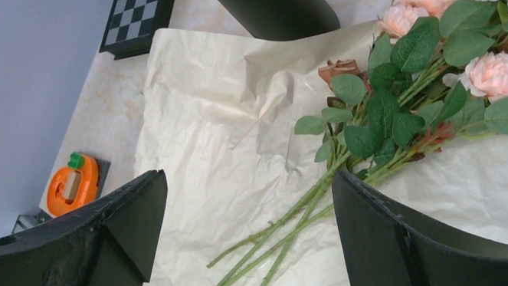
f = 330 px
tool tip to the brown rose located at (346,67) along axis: 22 centimetres.
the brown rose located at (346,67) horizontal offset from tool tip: 11 centimetres right.
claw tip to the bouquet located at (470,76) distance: 24 centimetres.
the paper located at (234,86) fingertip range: 30 centimetres.
